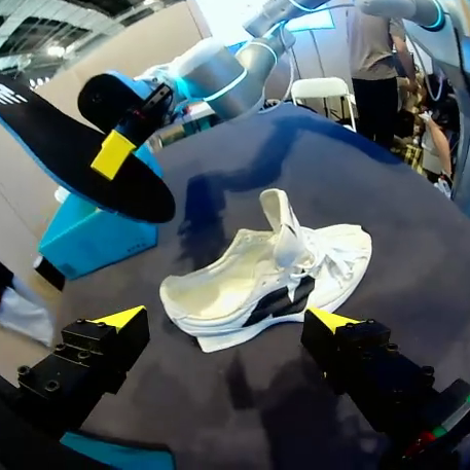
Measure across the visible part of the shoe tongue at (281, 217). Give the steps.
True span ≈ 7.6 cm
Edge pixels: (275, 190), (293, 266)
Apparent span = sqrt((293 - 275)^2 + (266 - 190)^2) = 78 px
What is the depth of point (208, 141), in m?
0.82
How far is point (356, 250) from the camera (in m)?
0.24
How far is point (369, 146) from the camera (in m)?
0.48
